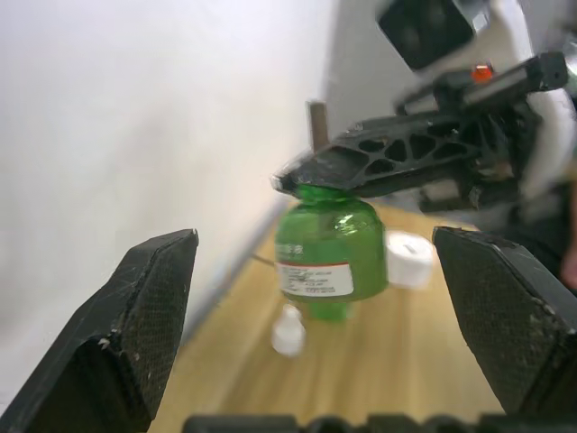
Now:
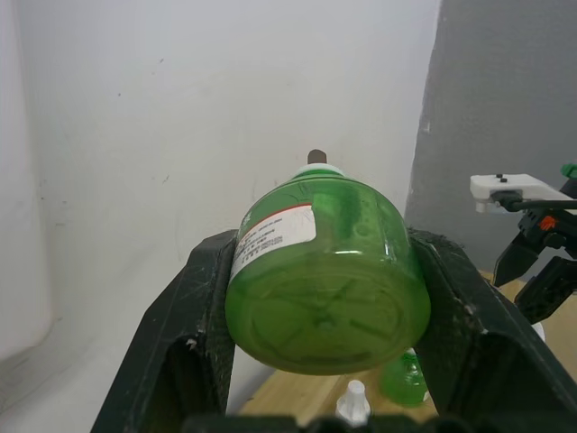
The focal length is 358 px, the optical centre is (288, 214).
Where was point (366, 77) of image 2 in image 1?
[282, 22]
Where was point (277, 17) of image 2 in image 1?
out of view
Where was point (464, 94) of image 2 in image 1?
[368, 46]
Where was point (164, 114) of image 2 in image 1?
[90, 46]
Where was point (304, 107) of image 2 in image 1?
[226, 50]
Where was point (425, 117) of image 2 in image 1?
[334, 68]
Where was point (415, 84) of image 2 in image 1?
[324, 34]
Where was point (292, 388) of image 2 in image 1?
[230, 324]
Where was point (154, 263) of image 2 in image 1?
[93, 208]
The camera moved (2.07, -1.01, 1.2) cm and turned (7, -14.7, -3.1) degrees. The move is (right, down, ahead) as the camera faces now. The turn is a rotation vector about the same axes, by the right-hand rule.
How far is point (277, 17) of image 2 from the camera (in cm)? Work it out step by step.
Match in image 1: out of view, so can't triangulate
Depth: about 25.2 cm
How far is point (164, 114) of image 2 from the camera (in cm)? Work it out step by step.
Match in image 1: (90, 46)
Lens distortion: small
Without the rotation = (90, 46) rotated by (-7, 14.7, 3.1) degrees = (210, 103)
Parallax in x = 210 - 164 = 46 px
Pixels from centre = 210 - 288 = -78 px
Depth = (focal length * move right - pixels from centre * move ahead) / parallax = (358 * 2.07 - (-78) * 1.2) / 46 = (741.06 - (-93.6)) / 46 = 834.66 / 46 = 18.1 cm
